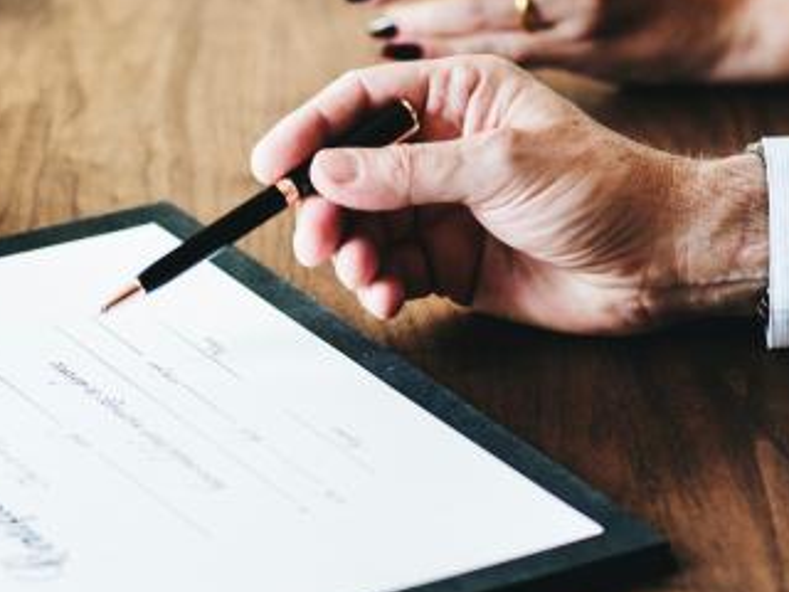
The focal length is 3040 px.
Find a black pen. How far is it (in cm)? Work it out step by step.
Position in the image: (267, 203)
Edge pixels: (99, 312), (415, 109)
Span in pixels = sqrt((415 - 99)^2 + (312 - 109)^2) = 376 px
Real span ≈ 12.5 cm
Depth = focal length * real span / span in pixels = 3040 * 12.5 / 376 = 101.1 cm
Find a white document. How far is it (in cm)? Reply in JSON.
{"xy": [112, 455], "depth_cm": 91.3}
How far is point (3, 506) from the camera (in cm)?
88.8
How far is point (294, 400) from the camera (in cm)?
94.3
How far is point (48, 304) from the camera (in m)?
0.99
